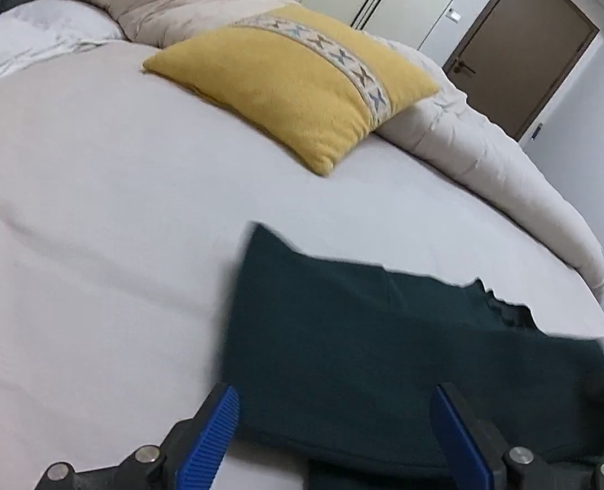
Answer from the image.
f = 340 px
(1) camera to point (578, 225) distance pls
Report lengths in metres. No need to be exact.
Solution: Around 0.69 m.
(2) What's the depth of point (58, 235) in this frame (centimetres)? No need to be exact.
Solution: Around 20 cm.
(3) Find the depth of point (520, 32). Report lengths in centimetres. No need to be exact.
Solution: It's roughly 186 cm from the lens.
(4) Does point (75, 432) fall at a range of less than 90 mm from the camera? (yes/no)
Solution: No
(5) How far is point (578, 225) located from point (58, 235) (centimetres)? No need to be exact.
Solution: approx 104 cm
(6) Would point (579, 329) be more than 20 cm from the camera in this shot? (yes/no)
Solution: Yes
